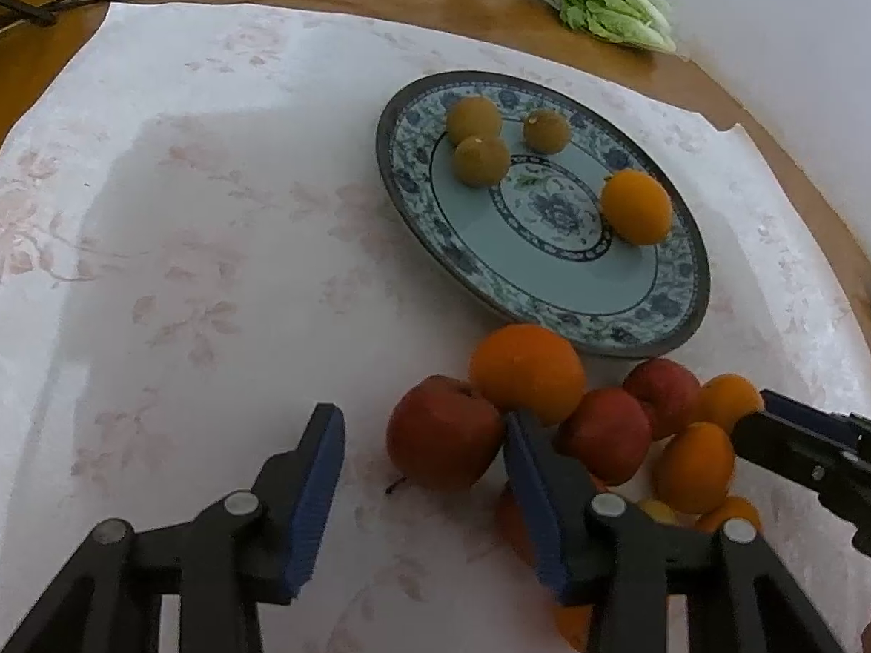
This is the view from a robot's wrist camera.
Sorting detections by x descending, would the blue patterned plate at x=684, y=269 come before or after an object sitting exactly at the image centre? before
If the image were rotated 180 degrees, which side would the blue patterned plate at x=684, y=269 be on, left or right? left
